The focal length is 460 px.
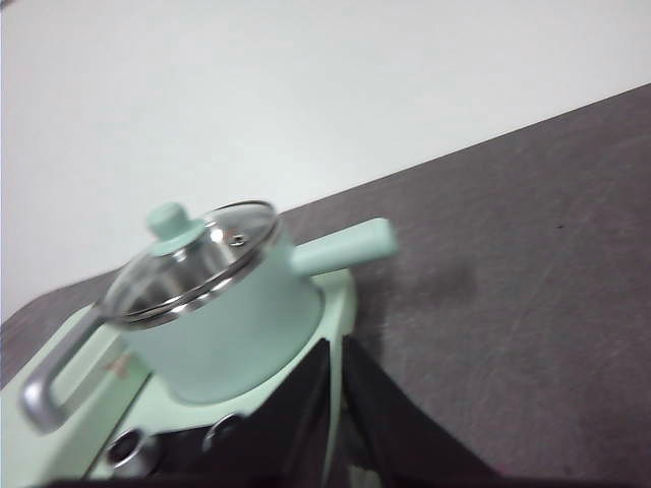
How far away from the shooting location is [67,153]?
2.682ft

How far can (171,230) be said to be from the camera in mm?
350

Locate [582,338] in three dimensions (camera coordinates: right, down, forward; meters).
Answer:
(0.176, 0.068, 0.327)

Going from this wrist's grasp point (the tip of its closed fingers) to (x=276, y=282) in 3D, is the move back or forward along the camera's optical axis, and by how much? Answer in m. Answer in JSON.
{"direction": "forward", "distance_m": 0.215}

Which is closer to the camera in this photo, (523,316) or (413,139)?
(523,316)

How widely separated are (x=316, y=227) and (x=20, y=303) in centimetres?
74.2

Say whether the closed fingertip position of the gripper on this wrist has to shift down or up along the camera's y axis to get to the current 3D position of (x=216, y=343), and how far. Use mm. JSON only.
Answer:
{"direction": "down", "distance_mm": 41}

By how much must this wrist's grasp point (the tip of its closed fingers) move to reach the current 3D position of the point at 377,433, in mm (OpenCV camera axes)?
(6, 2, -46)

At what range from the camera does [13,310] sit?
99.9 cm

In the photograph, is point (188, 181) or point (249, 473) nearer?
point (249, 473)

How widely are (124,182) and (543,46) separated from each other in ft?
2.34

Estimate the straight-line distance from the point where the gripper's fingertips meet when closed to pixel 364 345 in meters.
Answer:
0.30

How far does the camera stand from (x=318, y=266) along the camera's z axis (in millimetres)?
351

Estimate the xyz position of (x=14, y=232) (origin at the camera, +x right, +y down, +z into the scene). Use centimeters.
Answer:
(-63.7, -2.0, 92.0)

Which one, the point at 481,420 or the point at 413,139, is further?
the point at 413,139

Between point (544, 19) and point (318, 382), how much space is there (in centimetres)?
68.4

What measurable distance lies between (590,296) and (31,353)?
2.593 feet

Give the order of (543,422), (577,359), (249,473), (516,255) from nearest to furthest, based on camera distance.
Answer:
(249,473) < (543,422) < (577,359) < (516,255)

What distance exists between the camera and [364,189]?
73.6cm

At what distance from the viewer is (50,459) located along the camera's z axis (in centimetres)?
31.9

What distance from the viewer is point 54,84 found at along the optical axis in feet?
2.49

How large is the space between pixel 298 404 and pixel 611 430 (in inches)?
10.15

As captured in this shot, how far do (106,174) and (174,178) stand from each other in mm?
127

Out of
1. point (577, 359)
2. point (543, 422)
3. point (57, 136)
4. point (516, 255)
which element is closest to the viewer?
point (543, 422)

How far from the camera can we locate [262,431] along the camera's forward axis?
0.253 feet

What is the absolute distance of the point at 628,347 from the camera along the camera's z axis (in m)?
0.31

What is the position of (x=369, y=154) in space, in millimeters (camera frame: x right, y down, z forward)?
(58, -144, 743)
